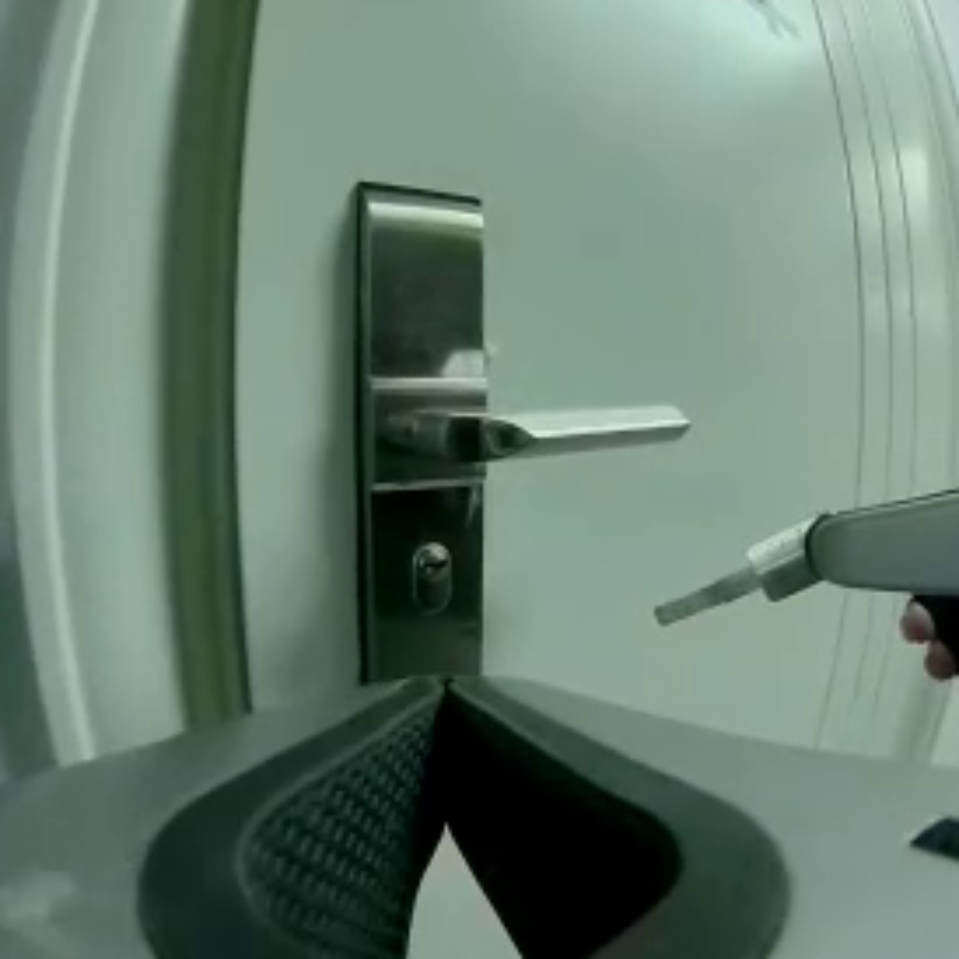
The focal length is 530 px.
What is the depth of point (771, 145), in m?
0.38
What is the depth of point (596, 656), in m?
0.32
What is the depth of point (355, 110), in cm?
25.6
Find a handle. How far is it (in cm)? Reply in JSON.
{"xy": [470, 439], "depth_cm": 22.0}
